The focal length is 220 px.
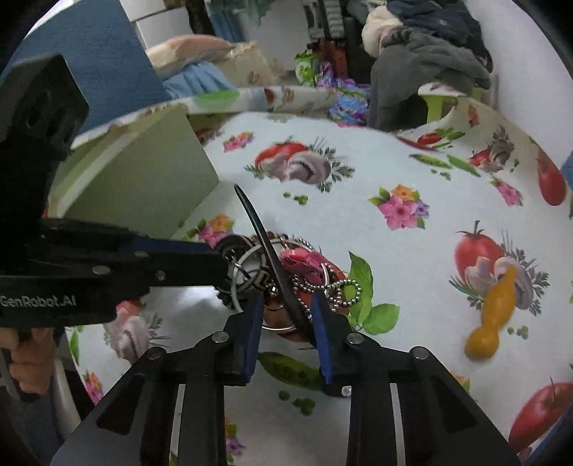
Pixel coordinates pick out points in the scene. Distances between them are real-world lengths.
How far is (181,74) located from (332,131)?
44.8cm

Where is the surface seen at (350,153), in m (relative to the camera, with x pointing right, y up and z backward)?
(0.075, 0.097, -0.229)

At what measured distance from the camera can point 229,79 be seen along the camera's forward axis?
20.83 inches

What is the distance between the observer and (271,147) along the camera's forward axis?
0.265 metres

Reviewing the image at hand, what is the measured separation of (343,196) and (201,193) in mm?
152

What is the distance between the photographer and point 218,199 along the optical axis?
0.228 m

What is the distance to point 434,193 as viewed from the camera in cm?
17.8

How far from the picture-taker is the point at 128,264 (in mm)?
73

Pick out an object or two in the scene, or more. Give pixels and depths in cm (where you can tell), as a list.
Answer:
- box wall (143, 179): 16.3 cm
- bead chain (333, 287)
- hair stick (272, 258): 14.3 cm

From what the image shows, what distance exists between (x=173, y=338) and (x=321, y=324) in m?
0.128

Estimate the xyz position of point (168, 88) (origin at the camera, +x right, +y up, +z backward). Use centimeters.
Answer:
(-27.4, 35.7, -37.4)

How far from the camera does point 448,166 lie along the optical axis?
0.622 feet

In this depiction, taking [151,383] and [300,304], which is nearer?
[151,383]

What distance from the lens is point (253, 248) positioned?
15.5 centimetres

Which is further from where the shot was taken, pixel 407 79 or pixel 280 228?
pixel 407 79

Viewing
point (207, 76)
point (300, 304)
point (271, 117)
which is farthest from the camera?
point (207, 76)

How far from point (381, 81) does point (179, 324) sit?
719 millimetres

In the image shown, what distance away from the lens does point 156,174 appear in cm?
17.3
